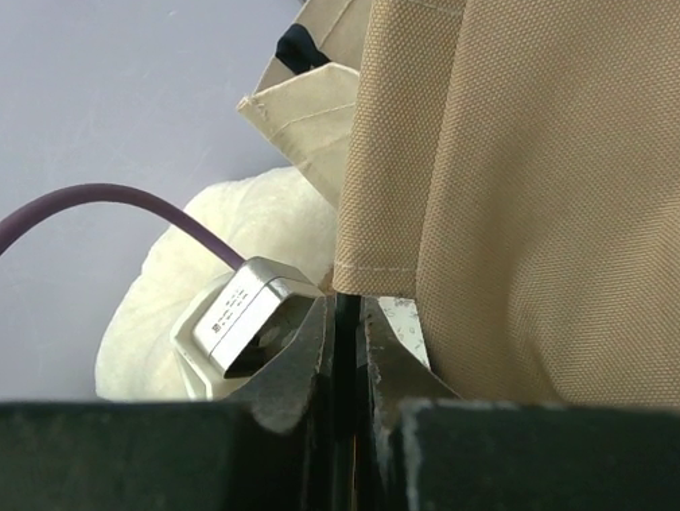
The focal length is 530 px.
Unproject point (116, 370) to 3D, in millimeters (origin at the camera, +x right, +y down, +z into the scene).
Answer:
(-266, 136, 632)

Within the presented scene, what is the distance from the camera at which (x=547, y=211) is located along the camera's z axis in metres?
0.145

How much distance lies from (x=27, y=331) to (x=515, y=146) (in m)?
0.713

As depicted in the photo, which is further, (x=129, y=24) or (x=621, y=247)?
(x=129, y=24)

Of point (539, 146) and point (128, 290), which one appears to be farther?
point (128, 290)

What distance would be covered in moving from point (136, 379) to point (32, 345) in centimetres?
19.4

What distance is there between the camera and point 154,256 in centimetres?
69.4

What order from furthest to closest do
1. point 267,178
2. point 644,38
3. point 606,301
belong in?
point 267,178 → point 606,301 → point 644,38

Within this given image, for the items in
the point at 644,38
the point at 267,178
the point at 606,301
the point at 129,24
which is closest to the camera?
the point at 644,38

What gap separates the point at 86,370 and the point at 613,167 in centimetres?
74.7

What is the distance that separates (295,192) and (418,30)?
0.425m

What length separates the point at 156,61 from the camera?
0.725 meters

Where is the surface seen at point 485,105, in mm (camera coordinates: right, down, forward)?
(36, -37, 129)

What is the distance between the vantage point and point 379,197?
124 millimetres

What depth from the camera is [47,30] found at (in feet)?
2.107

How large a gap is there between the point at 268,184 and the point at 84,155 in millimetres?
281

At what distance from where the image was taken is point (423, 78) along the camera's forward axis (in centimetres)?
12.3

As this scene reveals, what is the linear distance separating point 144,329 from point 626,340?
0.568 metres

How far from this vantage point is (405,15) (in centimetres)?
11.8

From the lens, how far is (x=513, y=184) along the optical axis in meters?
0.140

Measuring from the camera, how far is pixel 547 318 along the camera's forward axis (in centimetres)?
15.4

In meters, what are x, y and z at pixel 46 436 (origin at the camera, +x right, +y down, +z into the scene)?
(-0.018, 0.011, 0.033)

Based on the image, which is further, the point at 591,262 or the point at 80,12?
the point at 80,12
